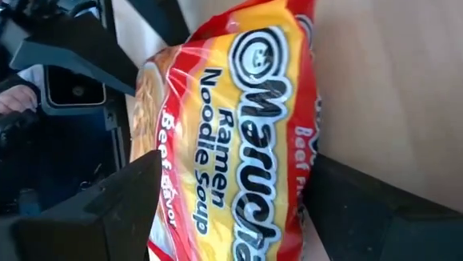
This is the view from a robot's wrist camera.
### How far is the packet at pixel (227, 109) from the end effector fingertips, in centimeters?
2.9 centimeters away.

